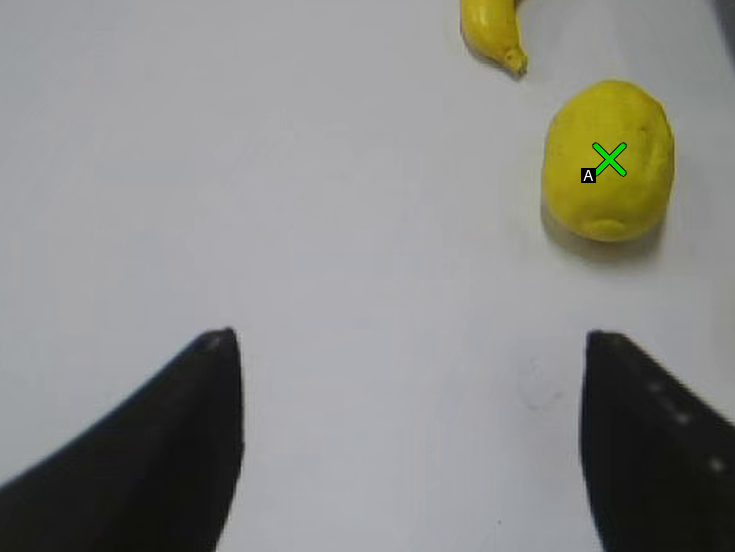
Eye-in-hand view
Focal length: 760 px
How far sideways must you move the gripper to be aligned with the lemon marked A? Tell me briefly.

Best guess: 10cm right.

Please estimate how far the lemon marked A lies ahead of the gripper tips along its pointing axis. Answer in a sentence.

It's 25cm.

